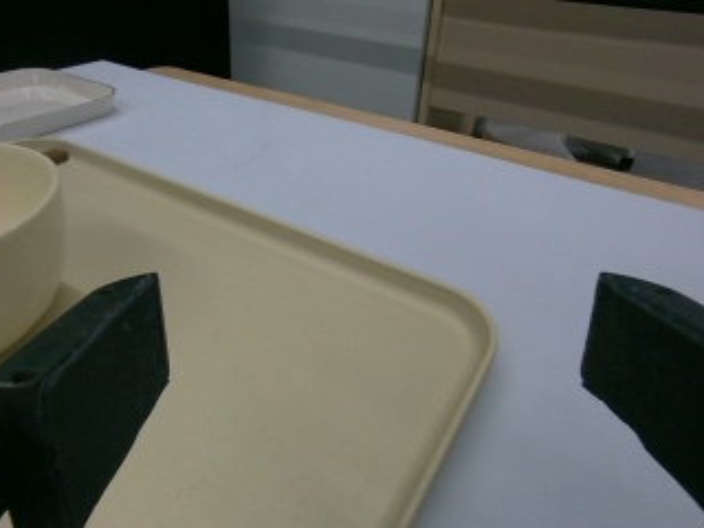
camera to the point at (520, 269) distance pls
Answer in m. 0.280 meters, roughly.
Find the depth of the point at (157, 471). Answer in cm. Approximately 16.2 centimeters.
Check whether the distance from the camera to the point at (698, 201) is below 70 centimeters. Yep.
